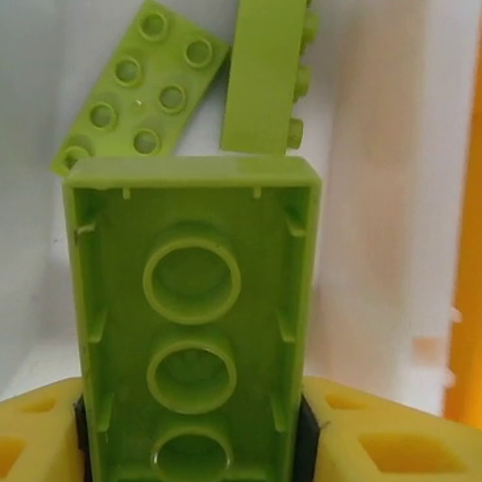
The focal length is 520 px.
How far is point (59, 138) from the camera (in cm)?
18.5
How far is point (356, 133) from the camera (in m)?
0.151
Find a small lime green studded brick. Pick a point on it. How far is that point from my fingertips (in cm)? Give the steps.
Where the fingertips would meet: at (190, 403), depth ≈ 9.3 cm
Small lime green studded brick: at (160, 71), depth ≈ 16.1 cm
Ahead = object depth - fingertip depth = 16.1 - 9.3 = 6.8 cm
Right of the fingertips ≈ -0.8 cm
Down from the fingertips ≈ -7.8 cm
Straight-line distance = √(ahead² + right² + down²) = √(6.8² + (-0.8)² + (-7.8)²) = 10.4 cm
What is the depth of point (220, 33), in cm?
18.0
